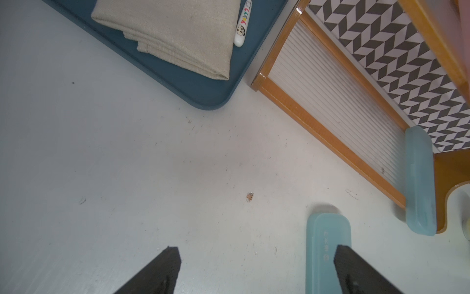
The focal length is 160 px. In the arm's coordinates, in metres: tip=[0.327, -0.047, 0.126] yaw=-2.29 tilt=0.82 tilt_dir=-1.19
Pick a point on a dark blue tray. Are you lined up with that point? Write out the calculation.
Dark blue tray: pixel (177, 84)
Spot straight below the gripper: (207, 224)
Offset right in the picture ≈ -0.048 m
Offset up in the picture ≈ 0.160 m
Picture right, in the arm's axes = (cos(yaw), sin(yaw)) = (cos(-2.29), sin(-2.29)) = (-0.659, -0.752)
Picture up, in the arm's axes = (-sin(yaw), cos(yaw)) = (0.752, -0.659)
Move = offset right × picture right + offset up × picture up = -0.048 × (-0.659, -0.752) + 0.160 × (0.752, -0.659) = (0.152, -0.069) m
Target = tip + move = (0.327, -0.047) + (0.152, -0.069) = (0.479, -0.116) m
Length of the move = √(0.152² + (-0.069)²) = 0.167 m
Lined up (within 0.02 m)? 0.167 ≥ 0.02, so no
